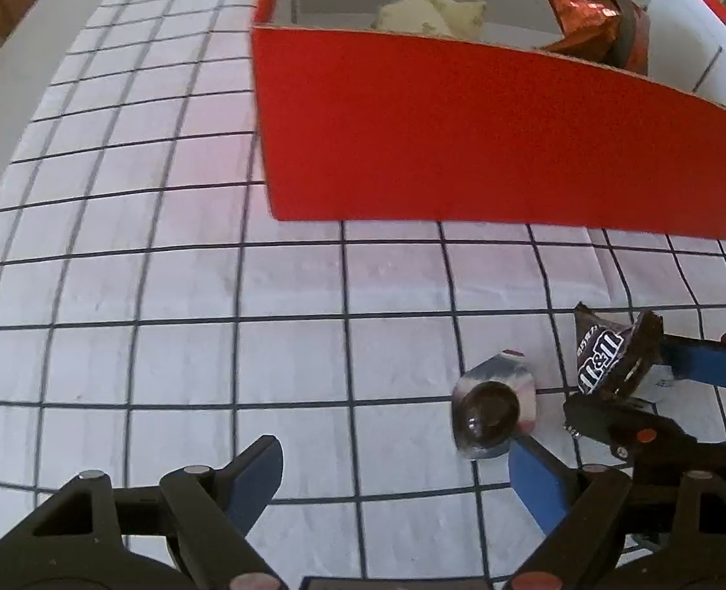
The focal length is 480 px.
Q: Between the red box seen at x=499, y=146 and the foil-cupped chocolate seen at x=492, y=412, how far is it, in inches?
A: 4.1 in
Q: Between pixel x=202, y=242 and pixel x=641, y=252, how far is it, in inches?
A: 8.8 in
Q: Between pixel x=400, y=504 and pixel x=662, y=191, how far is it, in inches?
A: 7.3 in
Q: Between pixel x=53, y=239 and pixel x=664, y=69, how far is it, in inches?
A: 16.3 in
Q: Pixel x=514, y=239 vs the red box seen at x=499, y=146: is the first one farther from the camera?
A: yes
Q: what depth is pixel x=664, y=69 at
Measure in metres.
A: 0.279 m
